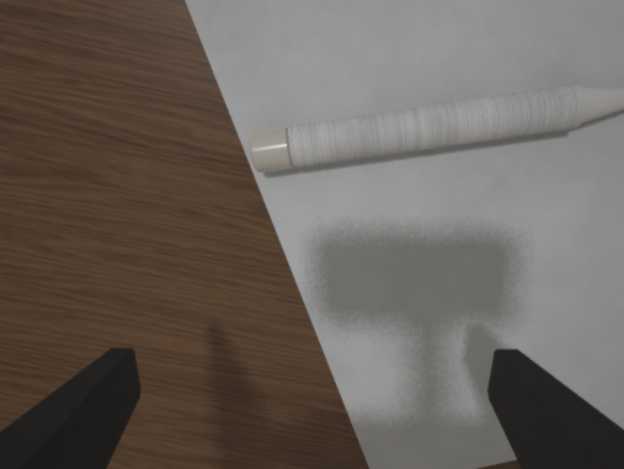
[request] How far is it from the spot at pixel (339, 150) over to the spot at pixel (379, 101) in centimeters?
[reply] Straight line: 2.7 centimeters.
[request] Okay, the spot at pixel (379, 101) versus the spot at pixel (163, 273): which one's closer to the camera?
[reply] The closer one is the spot at pixel (379, 101).
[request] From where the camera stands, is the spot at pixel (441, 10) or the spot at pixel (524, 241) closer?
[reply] It's the spot at pixel (441, 10).
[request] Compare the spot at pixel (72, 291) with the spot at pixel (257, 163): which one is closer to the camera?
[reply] The closer one is the spot at pixel (257, 163).
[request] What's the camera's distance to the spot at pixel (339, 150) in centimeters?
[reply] It's 14.5 centimeters away.
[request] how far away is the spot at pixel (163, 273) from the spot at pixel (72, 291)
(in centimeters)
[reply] About 4.4 centimeters apart.
